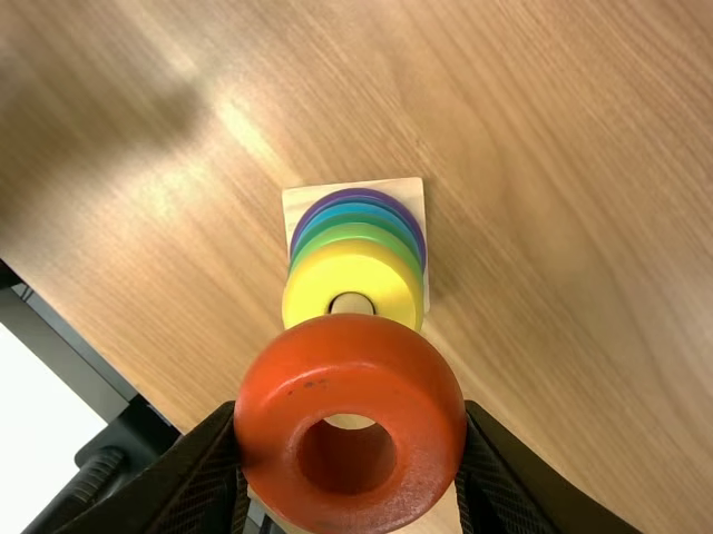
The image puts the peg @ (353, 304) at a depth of 14.5 centimeters.
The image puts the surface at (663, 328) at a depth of 28.9 centimeters.
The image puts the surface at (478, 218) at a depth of 27.6 centimeters.
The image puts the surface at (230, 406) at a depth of 9.4 centimeters.
